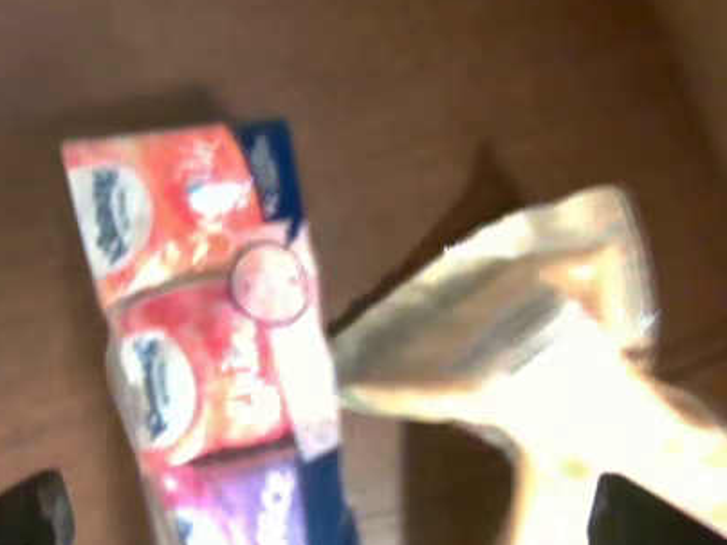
- viewer distance to point (239, 267): 19.1cm
- more remote of point (273, 260) and point (664, 264): Point (664, 264)
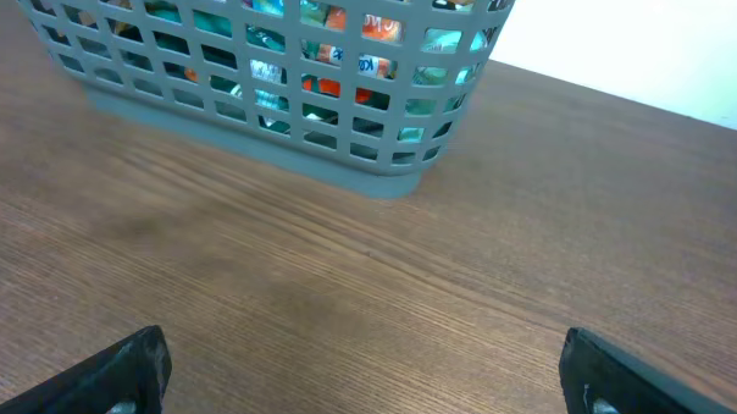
- viewer distance to point (424, 260): 29.4cm
- more remote of point (153, 40) and point (586, 45): Point (586, 45)
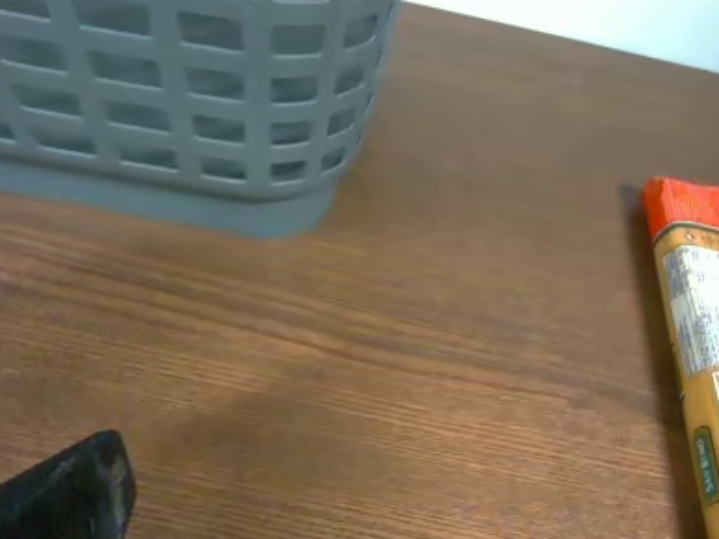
- viewer distance to point (32, 153): 29.0cm
- more remote of point (684, 424) and point (335, 218): Point (335, 218)
